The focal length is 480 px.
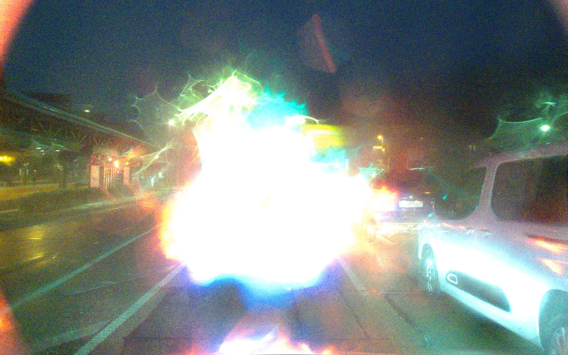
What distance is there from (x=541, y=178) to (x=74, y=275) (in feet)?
21.4

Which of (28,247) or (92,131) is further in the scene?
(92,131)

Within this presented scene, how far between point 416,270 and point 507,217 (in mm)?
3896

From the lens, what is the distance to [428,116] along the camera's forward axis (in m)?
38.2

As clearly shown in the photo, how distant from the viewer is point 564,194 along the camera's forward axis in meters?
3.55

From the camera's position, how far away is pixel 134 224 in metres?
15.1

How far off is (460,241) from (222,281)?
263cm

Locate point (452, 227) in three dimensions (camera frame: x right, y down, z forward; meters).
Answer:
(1.87, 0.57, 5.45)

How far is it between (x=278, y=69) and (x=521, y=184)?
2.77 m

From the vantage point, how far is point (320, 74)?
49066mm

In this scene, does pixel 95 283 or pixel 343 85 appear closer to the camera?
pixel 95 283

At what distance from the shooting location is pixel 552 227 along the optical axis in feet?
11.6

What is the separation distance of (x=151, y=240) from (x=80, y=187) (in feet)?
48.1

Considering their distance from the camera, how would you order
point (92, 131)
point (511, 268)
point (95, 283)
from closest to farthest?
point (511, 268) → point (95, 283) → point (92, 131)

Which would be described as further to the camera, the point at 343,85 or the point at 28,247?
the point at 343,85

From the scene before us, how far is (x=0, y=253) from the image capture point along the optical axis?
30.1ft

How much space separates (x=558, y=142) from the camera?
371 centimetres

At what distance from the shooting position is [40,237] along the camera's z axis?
11403 millimetres

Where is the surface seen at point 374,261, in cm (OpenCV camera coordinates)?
(157, 151, 870)

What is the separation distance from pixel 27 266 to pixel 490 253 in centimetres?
714

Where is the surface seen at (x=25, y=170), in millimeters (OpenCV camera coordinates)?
(-30416, -467, 55263)

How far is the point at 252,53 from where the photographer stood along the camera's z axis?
522 centimetres

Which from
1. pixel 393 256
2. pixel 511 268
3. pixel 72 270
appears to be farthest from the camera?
pixel 393 256
